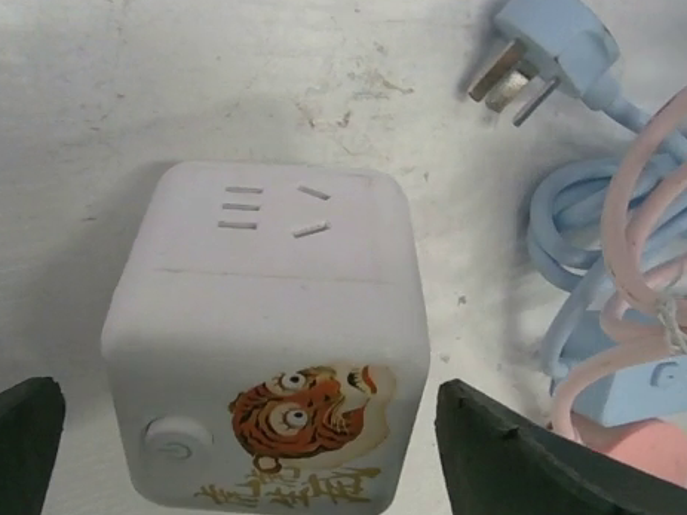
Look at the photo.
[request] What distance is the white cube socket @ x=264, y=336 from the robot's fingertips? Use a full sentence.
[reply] The white cube socket @ x=264, y=336 is located 47 millimetres from the end effector's fingertips.
